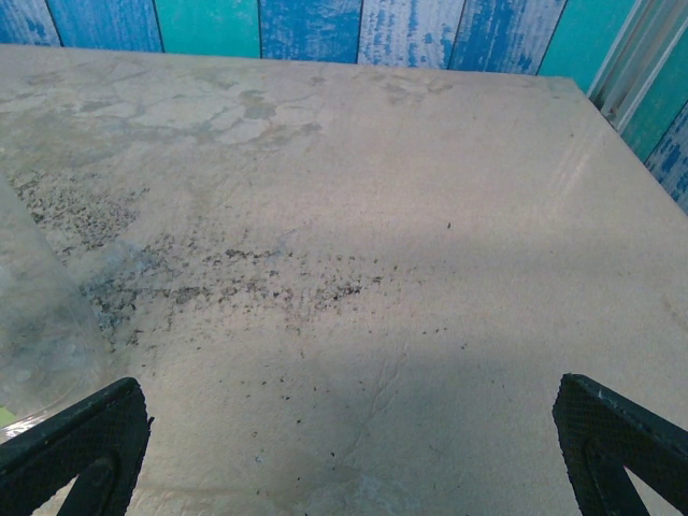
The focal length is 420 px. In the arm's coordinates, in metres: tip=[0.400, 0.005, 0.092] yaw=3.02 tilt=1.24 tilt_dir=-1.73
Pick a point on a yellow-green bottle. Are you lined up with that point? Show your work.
Yellow-green bottle: at (33, 323)
Going straight down, the gripper lands at: (329, 497)
Offset right in the picture: about -0.142 m
Offset up in the picture: about 0.069 m
Picture right, in the arm's axes = (cos(yaw), sin(yaw)) = (cos(3.02), sin(3.02)) = (-0.993, 0.121)
Picture up, in the arm's axes = (-sin(yaw), cos(yaw)) = (-0.121, -0.993)
Move = offset right * picture right + offset up * picture up = -0.142 * (-0.993, 0.121) + 0.069 * (-0.121, -0.993) = (0.133, -0.086) m
Target = tip + move = (0.400, 0.005) + (0.133, -0.086) = (0.533, -0.081) m
Distance to move = sqrt(0.133^2 + (-0.086)^2) = 0.158 m
Lined up (within 0.02 m)? 0.158 >= 0.02, so no
